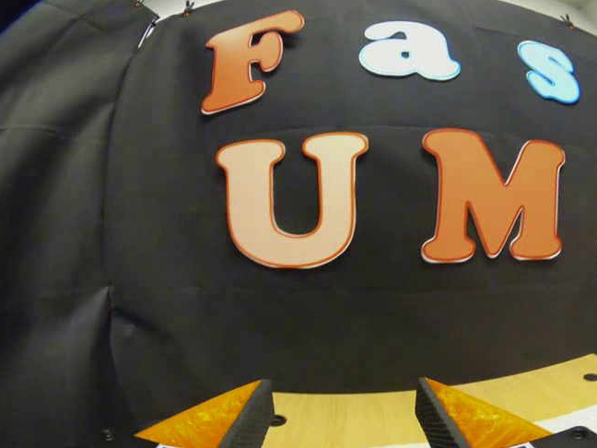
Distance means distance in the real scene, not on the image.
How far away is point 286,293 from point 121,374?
1.845 feet

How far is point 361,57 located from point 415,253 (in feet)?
1.727

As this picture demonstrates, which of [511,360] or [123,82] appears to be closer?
[511,360]

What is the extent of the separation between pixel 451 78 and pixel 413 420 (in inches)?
35.46

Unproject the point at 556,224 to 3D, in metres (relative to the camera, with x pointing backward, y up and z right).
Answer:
(-0.476, 0.019, 0.574)

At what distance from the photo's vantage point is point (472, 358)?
0.548m

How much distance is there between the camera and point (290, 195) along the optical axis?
62.0 cm

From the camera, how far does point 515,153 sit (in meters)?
0.498

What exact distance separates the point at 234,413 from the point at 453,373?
0.706 meters

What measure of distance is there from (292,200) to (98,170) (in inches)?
22.40

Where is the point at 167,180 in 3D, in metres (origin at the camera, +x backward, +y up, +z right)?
(-0.678, 0.129, -0.328)

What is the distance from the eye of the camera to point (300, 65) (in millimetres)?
619

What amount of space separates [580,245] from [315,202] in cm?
65.7

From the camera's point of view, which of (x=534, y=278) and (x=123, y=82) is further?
(x=123, y=82)

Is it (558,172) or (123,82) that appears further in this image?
(123,82)

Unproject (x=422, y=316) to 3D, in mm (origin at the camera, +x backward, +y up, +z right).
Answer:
(-590, -235, 277)

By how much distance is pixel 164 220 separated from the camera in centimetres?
67.6

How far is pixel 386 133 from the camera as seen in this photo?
0.570m

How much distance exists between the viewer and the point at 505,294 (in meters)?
0.519

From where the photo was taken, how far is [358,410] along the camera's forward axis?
0.566 metres

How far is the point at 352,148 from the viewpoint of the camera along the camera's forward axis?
23.04 inches
